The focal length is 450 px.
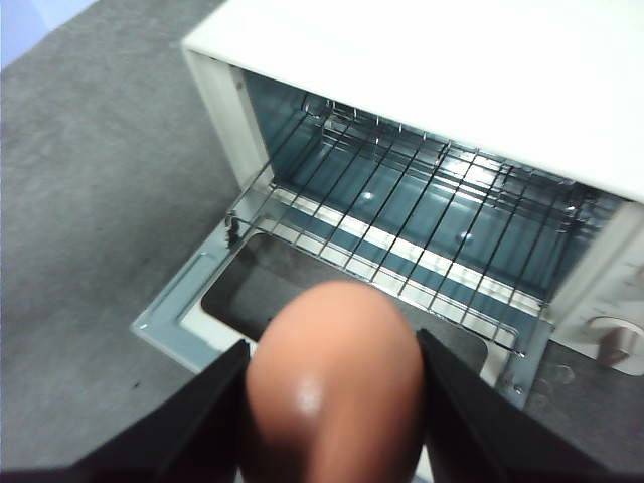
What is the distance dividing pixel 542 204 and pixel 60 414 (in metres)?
0.459

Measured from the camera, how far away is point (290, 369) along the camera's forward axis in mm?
92

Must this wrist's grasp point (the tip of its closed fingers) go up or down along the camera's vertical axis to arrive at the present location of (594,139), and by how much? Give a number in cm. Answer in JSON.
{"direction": "up", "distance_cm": 8.1}

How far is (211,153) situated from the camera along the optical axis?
530 millimetres

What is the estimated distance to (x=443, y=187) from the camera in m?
0.448

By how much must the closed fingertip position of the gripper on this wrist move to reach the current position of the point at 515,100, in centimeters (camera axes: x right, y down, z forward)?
(10.1, -10.7, 12.8)

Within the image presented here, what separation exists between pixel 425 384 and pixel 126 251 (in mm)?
435

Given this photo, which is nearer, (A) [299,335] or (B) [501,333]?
(A) [299,335]

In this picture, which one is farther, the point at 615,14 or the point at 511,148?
the point at 615,14

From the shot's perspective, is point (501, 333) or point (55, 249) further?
point (55, 249)

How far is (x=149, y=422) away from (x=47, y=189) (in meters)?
0.536

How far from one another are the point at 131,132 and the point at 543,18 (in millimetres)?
467

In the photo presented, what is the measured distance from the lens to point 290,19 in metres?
0.312

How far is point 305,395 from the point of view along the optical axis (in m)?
0.088

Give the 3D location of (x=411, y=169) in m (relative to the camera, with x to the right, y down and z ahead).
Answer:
(0.083, -0.072, 0.462)

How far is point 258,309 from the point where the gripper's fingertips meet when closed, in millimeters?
306

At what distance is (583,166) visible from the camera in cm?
22.4

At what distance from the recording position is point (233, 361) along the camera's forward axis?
0.340 ft

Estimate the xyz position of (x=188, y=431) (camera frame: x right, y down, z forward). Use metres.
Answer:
(-0.024, 0.032, 0.077)

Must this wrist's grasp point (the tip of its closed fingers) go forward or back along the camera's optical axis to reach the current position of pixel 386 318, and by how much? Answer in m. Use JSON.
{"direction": "back", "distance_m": 0.022}

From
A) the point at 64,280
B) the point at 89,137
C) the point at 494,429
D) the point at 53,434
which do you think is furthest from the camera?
the point at 89,137

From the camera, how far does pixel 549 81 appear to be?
0.257 m

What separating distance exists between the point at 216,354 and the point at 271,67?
0.808 feet

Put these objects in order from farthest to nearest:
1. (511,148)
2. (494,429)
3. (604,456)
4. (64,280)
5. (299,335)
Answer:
(64,280) → (604,456) → (511,148) → (299,335) → (494,429)

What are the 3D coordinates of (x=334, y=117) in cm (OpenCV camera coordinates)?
(0.5, -13.1, 48.5)

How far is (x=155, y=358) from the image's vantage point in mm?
403

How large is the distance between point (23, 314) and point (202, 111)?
30.0 centimetres
